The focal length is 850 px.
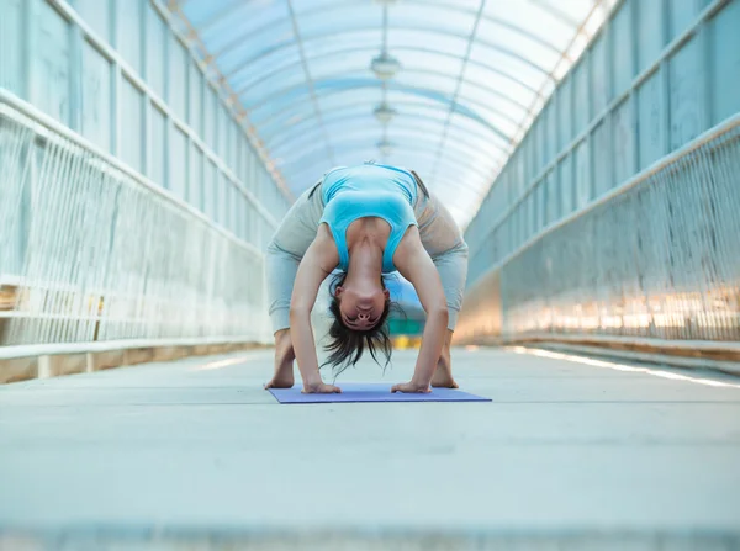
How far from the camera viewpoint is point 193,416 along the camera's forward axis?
10.9ft

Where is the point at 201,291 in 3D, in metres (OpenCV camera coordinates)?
(-2.41, 0.23, 12.20)

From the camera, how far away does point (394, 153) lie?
27.8 m

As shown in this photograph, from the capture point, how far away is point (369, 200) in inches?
178

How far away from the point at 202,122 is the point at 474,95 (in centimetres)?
756

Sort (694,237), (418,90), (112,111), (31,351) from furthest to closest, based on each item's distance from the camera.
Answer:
(418,90) → (112,111) → (694,237) → (31,351)

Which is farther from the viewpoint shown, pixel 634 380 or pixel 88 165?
pixel 88 165

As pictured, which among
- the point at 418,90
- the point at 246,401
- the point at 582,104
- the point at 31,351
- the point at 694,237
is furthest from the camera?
the point at 418,90

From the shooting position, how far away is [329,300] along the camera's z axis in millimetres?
5211

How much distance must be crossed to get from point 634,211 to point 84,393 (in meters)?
5.96

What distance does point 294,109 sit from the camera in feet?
67.8

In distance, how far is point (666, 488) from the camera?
68.7 inches

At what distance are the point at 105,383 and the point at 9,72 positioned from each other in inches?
108

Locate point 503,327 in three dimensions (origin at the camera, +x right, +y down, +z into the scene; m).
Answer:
(3.10, 1.20, 19.75)

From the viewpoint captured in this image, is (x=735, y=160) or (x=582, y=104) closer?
(x=735, y=160)

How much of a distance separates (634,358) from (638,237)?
1.25 m

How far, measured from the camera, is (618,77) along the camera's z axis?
1228 cm

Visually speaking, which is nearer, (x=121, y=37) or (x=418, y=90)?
(x=121, y=37)

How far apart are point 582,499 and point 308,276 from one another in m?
2.98

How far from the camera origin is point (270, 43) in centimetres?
1623

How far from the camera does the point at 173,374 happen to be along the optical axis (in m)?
6.96

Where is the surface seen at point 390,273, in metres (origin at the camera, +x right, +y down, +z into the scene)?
(0.11, -0.01, 4.82)

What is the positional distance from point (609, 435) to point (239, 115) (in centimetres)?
1700
